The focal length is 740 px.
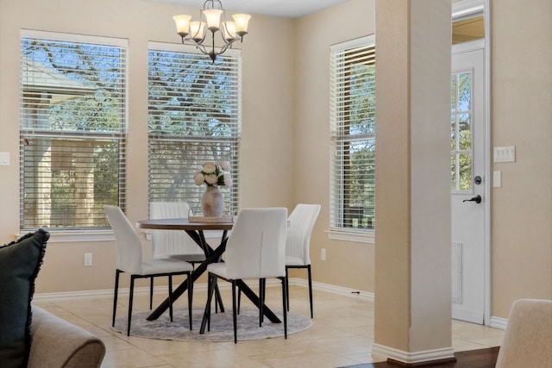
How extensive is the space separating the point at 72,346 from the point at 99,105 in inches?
196

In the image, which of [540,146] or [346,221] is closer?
[540,146]

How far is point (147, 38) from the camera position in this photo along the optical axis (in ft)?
22.4

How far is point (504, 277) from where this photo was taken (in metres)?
5.11

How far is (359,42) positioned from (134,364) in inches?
149

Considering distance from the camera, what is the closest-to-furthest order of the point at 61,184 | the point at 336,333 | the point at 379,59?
the point at 379,59
the point at 336,333
the point at 61,184

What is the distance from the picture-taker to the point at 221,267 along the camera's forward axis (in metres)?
4.93

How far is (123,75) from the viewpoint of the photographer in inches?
266

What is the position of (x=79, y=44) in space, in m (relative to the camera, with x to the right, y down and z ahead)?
(-1.75, -1.25, 6.56)

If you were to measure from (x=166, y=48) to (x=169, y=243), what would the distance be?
1.97 m

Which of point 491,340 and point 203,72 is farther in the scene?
point 203,72

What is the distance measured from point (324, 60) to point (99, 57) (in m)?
2.15

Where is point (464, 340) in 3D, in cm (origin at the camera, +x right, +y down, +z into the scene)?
(123, 102, 480)

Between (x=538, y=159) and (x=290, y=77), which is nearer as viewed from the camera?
(x=538, y=159)

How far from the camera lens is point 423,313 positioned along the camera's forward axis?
4.12m

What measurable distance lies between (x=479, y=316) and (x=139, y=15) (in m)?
4.00

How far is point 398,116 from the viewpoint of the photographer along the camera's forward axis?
416 cm

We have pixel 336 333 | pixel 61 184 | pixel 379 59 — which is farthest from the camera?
pixel 61 184

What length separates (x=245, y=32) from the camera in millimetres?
5449

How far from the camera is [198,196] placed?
7.14 meters

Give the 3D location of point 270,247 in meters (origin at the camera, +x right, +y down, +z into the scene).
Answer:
(-0.04, 0.42, 4.82)

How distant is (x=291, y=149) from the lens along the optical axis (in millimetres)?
7609

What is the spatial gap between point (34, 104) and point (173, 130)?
1.28 meters
